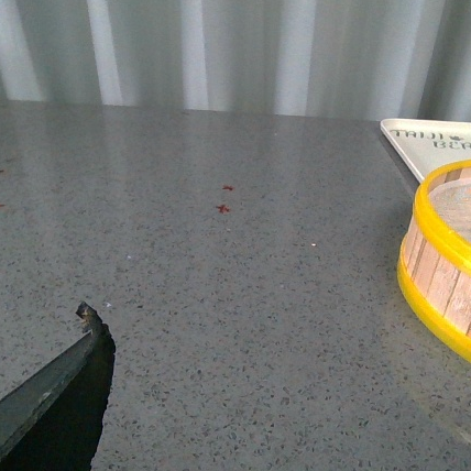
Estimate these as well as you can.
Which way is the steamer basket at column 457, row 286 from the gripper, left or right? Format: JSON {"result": "right"}
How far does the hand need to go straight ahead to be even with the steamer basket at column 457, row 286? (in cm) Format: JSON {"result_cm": 13.4}
